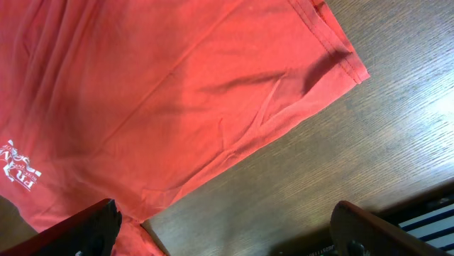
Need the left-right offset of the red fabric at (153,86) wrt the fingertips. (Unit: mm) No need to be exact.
Approximately 98 millimeters left.
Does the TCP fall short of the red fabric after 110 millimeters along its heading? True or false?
true
